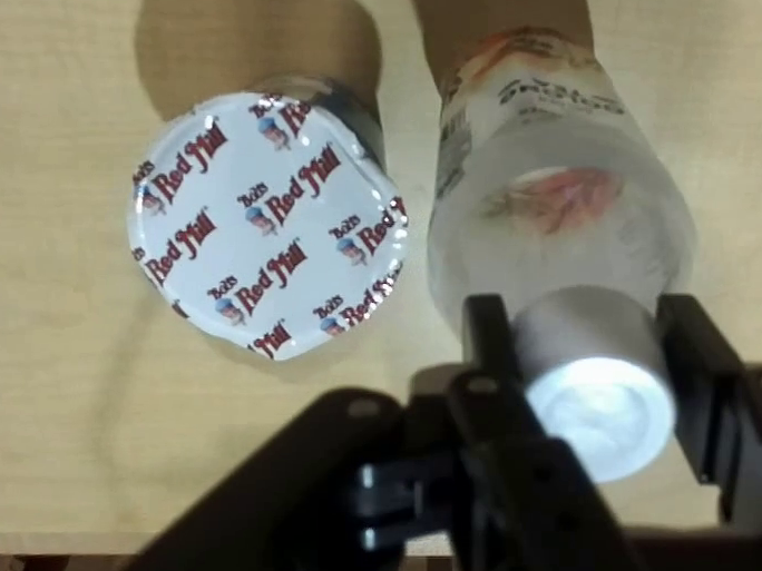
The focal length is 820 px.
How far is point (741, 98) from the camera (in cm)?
35.2
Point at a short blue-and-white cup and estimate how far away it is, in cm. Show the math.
Pixel: (266, 226)
Opposite edges: (224, 94), (307, 350)
Span in pixels = √((307 − 224)² + (350 − 94)²) = 269 px
Actual span ≈ 9.8 cm
Distance = focal length × actual span / span in pixels = 820 × 9.8 / 269 = 29.9 cm
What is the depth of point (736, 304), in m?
0.398
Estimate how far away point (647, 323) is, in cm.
15.9
